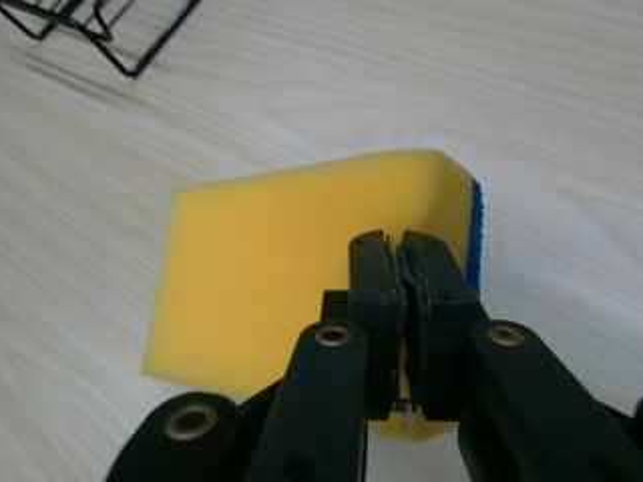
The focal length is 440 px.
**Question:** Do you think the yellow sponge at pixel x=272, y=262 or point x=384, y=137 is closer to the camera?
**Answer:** the yellow sponge at pixel x=272, y=262

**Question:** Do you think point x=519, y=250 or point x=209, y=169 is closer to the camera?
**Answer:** point x=519, y=250

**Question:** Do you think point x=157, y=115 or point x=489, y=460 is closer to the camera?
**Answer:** point x=489, y=460

